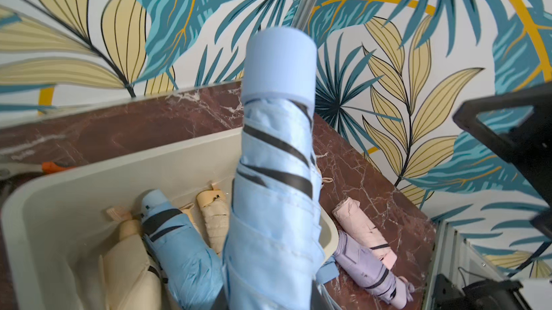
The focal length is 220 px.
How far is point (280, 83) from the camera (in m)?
0.074
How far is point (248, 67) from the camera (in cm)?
7.8
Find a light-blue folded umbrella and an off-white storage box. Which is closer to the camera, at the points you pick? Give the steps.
Light-blue folded umbrella: at (273, 188), depth ≈ 6.9 cm
Off-white storage box: at (53, 185), depth ≈ 20.3 cm
Depths: 6.9 < 20.3
Answer: light-blue folded umbrella
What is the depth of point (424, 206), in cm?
71.1
